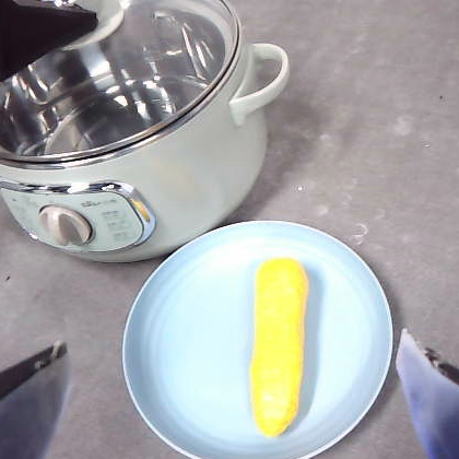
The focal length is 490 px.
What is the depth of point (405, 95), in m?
0.51
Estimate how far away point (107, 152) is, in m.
0.33
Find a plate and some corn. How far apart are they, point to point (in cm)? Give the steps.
Plate: pixel (166, 362), depth ≈ 37.8 cm
Corn: pixel (279, 342), depth ≈ 33.9 cm
Difference in the image plane ≈ 8.6 cm
Depth difference = 37.8 − 33.9 = 3.9 cm
Distance = √(difference in the image plane² + depth difference²) = √(8.6² + 3.9²) = 9.4 cm
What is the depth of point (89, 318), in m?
0.42
